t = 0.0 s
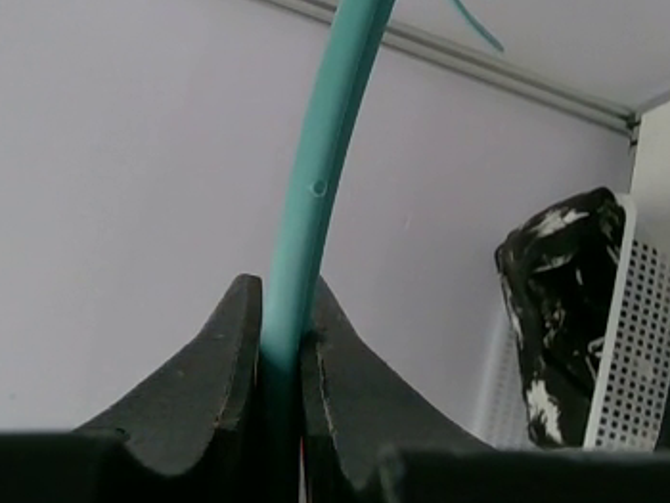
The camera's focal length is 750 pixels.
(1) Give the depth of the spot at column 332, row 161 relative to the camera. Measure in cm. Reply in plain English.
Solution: 10.4 centimetres from the camera.
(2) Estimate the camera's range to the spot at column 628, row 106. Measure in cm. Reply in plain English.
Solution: I'd estimate 103.7 centimetres.
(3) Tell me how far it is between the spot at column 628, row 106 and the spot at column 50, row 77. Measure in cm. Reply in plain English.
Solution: 76.8 centimetres or so.
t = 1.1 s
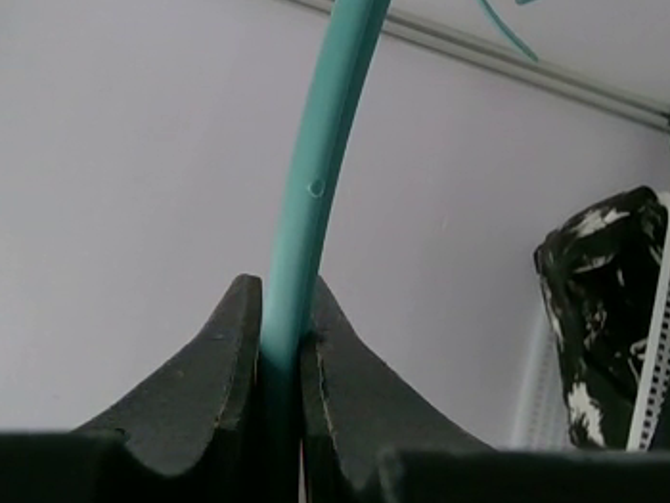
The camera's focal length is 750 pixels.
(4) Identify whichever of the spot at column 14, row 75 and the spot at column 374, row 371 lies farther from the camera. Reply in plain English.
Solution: The spot at column 14, row 75.
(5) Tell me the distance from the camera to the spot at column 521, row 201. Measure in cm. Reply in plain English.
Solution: Approximately 100.5 centimetres.
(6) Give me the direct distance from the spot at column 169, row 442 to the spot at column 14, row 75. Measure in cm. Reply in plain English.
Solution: 93.3 centimetres
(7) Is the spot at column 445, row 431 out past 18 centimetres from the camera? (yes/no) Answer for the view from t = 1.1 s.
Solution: No.
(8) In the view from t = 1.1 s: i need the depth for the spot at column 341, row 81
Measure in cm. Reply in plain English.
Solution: It's 10.3 centimetres away.
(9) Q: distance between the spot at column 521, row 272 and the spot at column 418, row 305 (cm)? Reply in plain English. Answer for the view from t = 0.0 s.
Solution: 15.5 centimetres or so.
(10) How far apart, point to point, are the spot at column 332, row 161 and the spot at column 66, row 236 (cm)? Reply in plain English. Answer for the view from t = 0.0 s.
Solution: About 82.9 centimetres apart.
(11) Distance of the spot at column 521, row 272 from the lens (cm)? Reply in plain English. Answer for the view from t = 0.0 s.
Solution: 87.1 centimetres or so.
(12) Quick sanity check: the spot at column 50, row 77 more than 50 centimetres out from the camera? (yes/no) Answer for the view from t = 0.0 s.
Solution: Yes.
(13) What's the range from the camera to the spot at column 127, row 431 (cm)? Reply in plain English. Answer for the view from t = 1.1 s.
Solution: Estimated at 7.3 centimetres.
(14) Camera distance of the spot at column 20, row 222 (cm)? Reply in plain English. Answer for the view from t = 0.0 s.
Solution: Estimated at 86.0 centimetres.
